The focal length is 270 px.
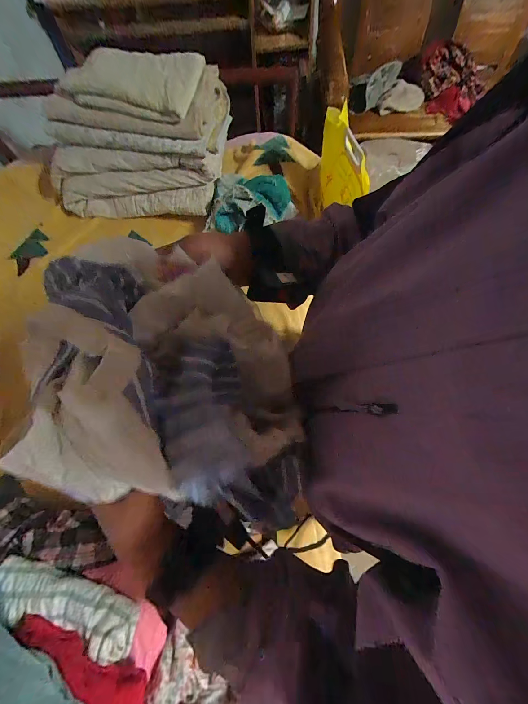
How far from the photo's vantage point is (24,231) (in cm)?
80.5

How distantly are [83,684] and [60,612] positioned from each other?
0.090 meters

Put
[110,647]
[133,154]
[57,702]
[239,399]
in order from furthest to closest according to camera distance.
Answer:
[133,154], [110,647], [57,702], [239,399]

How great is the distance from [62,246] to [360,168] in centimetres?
81.3

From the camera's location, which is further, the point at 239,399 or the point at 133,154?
the point at 133,154

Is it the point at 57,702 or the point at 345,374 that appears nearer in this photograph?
the point at 345,374

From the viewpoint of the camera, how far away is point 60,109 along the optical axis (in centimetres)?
66.6

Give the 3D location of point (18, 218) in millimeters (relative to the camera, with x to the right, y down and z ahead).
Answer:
(-729, -396, 803)

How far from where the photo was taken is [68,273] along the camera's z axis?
204mm

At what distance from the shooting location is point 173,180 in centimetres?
69.4

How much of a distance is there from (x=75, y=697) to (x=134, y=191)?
92.9 cm

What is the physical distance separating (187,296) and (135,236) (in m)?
0.702

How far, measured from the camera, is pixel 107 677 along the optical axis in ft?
1.142

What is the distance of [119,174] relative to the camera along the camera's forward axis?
0.696m

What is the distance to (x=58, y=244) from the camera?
76.9 centimetres

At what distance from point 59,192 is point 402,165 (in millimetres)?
978

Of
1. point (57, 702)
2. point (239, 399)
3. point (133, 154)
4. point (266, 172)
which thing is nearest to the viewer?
point (239, 399)

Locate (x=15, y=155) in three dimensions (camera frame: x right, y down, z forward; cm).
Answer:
(-87.8, -69.5, 95.9)

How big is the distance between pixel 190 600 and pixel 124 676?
0.260 metres

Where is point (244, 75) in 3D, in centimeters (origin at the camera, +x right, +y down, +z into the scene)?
(-5.6, -79.2, 77.5)

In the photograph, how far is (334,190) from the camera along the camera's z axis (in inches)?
29.06

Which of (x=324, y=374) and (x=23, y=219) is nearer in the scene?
(x=324, y=374)

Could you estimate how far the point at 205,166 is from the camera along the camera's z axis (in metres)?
0.676
